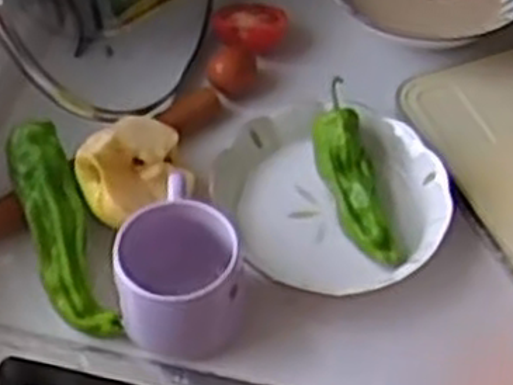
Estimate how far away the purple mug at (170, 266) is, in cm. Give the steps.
Edge pixels: (178, 170), (178, 361)
Actual size ≈ 14.2 cm
Size in the image = 361 − 170 = 191 px
Focal length ≈ 1010 px
Distance from the camera = focal length × actual size ÷ size in the image = 1010 × 14.2 ÷ 191 = 75.1 cm
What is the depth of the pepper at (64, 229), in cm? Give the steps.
Edge pixels: (27, 121), (92, 337)
Actual size ≈ 17.7 cm
Size in the image = √((92 − 27)² + (337 − 121)²) = 226 px
Distance from the camera = focal length × actual size ÷ size in the image = 1010 × 17.7 ÷ 226 = 79.1 cm
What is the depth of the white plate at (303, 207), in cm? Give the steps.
Edge pixels: (209, 197), (452, 197)
Actual size ≈ 20.1 cm
Size in the image = 452 − 209 = 243 px
Distance from the camera = focal length × actual size ÷ size in the image = 1010 × 20.1 ÷ 243 = 83.5 cm
